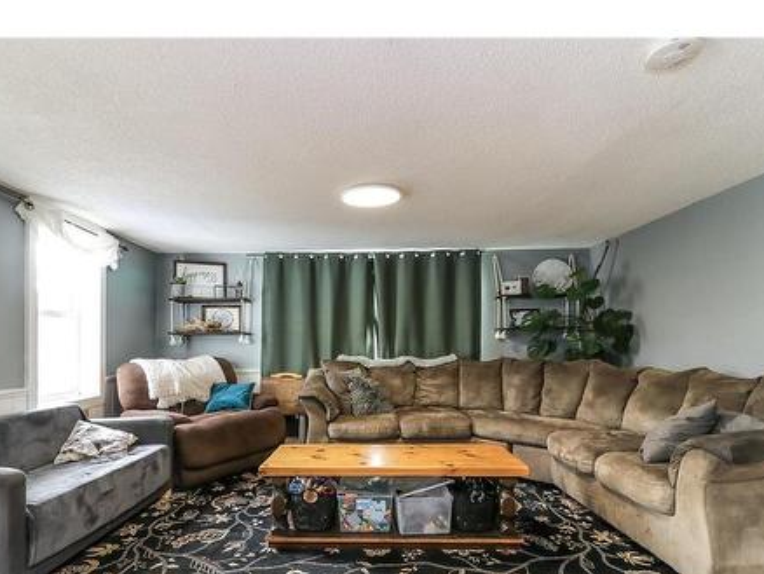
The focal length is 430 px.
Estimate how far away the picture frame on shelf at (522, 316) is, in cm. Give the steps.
Edges: (509, 310), (539, 310)
Real span: about 33.2 cm
Span in pixels = 539 - 509 = 30 px
Depth = focal length * real span / span in pixels = 430 * 33.2 / 30 = 475.9 cm
